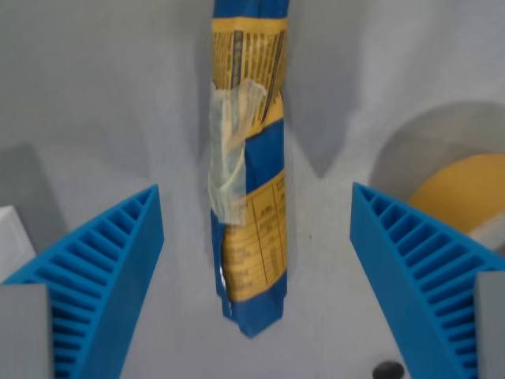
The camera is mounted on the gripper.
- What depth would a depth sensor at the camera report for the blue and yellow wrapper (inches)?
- Approximately 8.1 inches
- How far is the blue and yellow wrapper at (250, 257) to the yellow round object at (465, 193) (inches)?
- Approximately 3.8 inches
